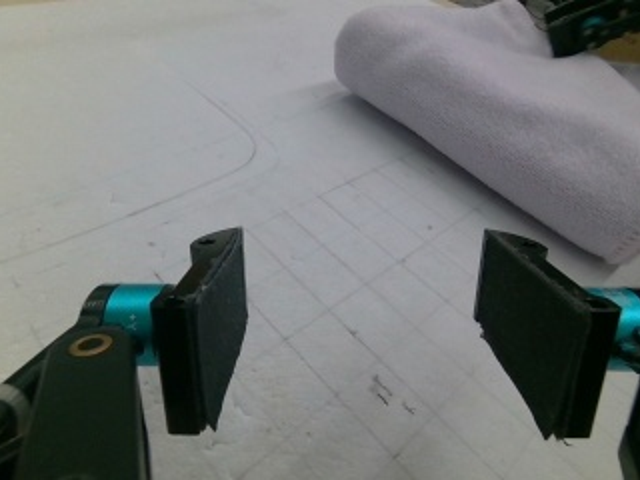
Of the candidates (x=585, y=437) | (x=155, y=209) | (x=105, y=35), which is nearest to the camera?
(x=585, y=437)

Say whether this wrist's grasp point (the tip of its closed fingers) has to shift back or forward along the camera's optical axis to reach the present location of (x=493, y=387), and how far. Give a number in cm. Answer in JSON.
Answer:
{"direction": "forward", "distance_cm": 2.9}

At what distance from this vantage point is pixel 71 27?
282mm

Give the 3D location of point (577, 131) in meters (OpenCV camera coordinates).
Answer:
(0.110, -0.047, 0.185)

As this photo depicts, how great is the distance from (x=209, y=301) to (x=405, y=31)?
20.1 centimetres

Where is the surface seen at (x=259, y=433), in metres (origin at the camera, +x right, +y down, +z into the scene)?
(-0.017, 0.053, 0.120)

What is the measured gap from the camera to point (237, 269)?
3.72 inches

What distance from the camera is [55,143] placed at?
19.5cm

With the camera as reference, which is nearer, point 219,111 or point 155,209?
point 155,209

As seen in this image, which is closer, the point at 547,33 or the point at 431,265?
the point at 431,265

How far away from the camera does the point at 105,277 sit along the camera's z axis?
0.148 m

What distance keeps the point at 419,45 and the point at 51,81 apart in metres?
0.195

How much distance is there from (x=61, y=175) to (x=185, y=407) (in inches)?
5.88

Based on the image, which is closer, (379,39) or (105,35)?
(379,39)

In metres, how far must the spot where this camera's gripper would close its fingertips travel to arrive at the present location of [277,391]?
0.047

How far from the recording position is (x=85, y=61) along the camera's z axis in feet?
0.829

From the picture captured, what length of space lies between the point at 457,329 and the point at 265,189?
0.100 metres

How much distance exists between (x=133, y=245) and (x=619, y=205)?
189 millimetres

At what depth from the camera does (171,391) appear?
0.071 meters

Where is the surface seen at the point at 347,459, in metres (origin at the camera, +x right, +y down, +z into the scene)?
(0.007, 0.060, 0.119)

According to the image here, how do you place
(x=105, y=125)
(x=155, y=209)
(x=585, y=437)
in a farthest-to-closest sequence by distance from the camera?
1. (x=105, y=125)
2. (x=155, y=209)
3. (x=585, y=437)

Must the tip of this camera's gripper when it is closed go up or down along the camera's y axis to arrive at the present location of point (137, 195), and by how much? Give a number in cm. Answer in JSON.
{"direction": "up", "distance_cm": 2.6}

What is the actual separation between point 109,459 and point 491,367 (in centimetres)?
13.1

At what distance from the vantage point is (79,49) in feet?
0.859

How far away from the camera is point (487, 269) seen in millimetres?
102

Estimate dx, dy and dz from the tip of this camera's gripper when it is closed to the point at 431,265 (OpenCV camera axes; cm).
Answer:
(3.6, 0.3, 6.4)

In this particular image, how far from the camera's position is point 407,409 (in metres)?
0.132
